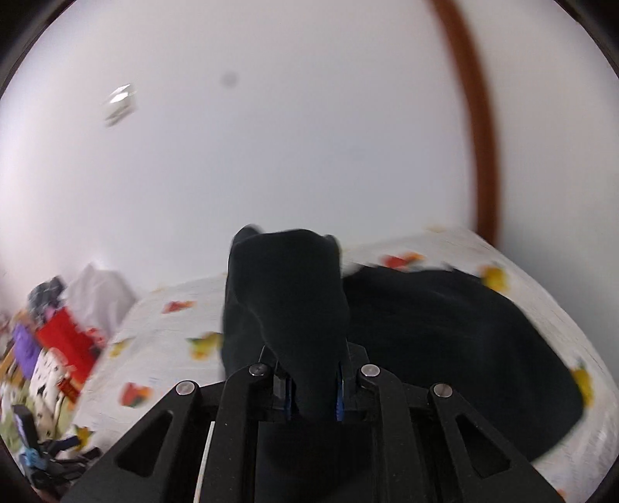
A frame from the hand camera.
How far does the camera sit from the spot at pixel [348, 258]?
Answer: 0.505 m.
Depth comparison between the spot at pixel [213, 128] and the spot at pixel [399, 219]: which is farther?
Answer: The spot at pixel [399, 219].
I want to know how far the spot at pixel [292, 185] is from the camera.
Answer: 0.498 m.
What is the depth value of the spot at pixel [159, 285]?
Answer: 0.570 m.
What depth does the camera see the spot at pixel [250, 202] at?
Answer: 0.505 m.
Say the depth of the spot at pixel [448, 185].
Answer: 0.511 m.
